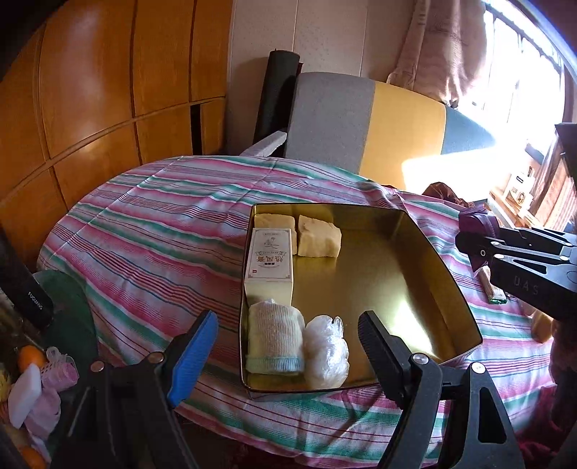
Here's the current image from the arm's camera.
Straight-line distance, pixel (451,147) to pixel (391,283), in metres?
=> 0.974 m
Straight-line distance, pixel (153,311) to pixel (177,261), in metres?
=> 0.096 m
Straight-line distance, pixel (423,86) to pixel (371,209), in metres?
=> 1.026 m
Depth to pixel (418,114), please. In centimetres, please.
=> 75.8 cm
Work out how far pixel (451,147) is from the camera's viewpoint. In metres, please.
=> 0.771 m
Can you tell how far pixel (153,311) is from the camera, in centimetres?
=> 23.9 cm
